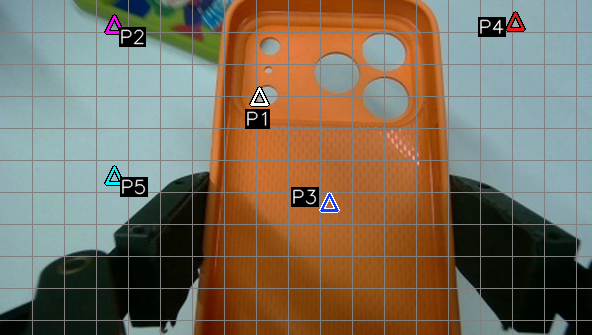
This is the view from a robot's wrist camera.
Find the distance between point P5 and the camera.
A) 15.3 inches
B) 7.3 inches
B)
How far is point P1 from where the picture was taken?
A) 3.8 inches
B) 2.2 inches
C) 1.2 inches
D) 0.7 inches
A)
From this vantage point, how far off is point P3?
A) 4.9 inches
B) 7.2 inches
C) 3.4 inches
C)
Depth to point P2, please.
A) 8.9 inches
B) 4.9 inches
A)
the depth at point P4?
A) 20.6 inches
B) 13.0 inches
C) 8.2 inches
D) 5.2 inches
C)
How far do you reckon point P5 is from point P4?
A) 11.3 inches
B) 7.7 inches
A)
